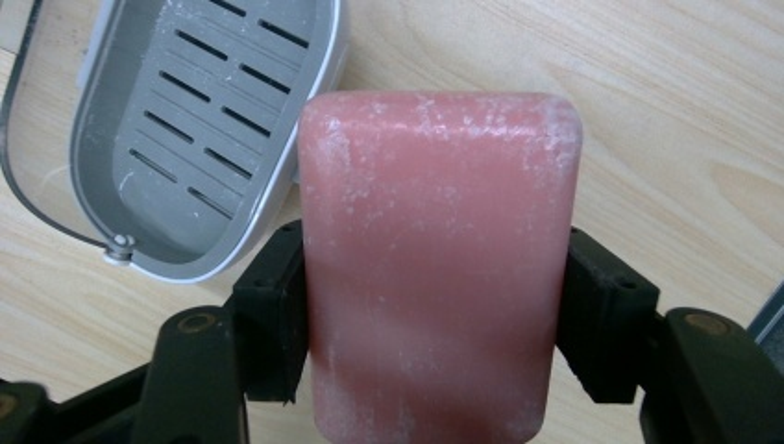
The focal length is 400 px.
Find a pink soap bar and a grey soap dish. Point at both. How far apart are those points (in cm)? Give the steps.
Pink soap bar: at (439, 171), depth ≈ 7.0 cm
Grey soap dish: at (206, 73), depth ≈ 14.9 cm
Difference across the image ≈ 9.0 cm
Depth difference = 14.9 − 7.0 = 7.9 cm
Distance = √(difference across the image² + depth difference²) = √(9.0² + 7.9²) = 12.0 cm
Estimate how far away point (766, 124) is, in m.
0.175
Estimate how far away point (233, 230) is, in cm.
13.4
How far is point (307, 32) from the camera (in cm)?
13.7
